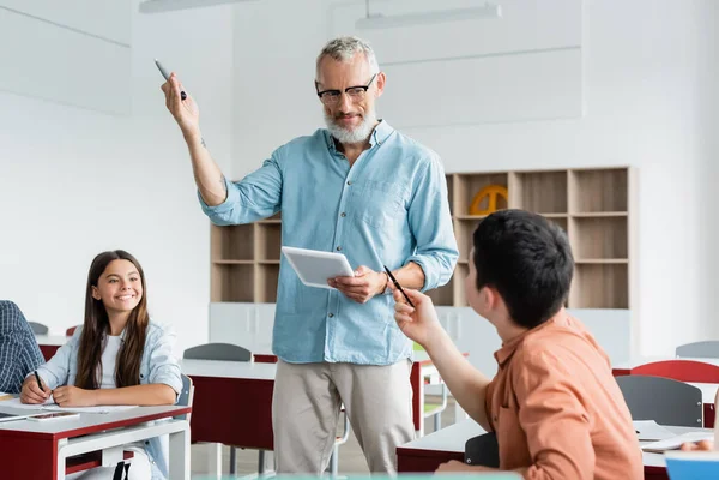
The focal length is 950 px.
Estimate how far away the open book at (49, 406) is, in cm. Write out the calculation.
Opposite edges: (0, 405), (136, 406)
True size ≈ 39.2 cm
Size in the image = √((136 − 0)² + (406 − 405)²) = 136 px
Depth = focal length × true size ÷ size in the image = 950 × 39.2 ÷ 136 = 273.8 cm
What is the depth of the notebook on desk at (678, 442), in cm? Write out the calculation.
Opposite edges: (643, 450), (712, 433)
True size ≈ 14.9 cm
Size in the image = √((712 − 643)² + (450 − 433)²) = 71 px
Depth = focal length × true size ÷ size in the image = 950 × 14.9 ÷ 71 = 199.4 cm
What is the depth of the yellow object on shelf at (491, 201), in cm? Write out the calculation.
Opposite edges: (468, 208), (507, 190)
True size ≈ 35.7 cm
Size in the image = √((507 − 468)² + (208 − 190)²) = 43 px
Depth = focal length × true size ÷ size in the image = 950 × 35.7 ÷ 43 = 788.7 cm
